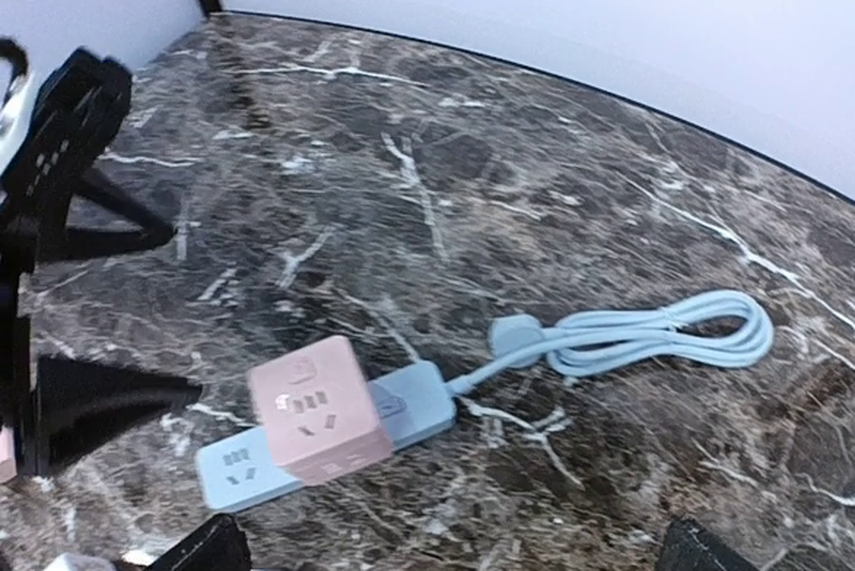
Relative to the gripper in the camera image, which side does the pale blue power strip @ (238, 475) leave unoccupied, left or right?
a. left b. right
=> b
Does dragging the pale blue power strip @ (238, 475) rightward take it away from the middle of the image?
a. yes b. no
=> b
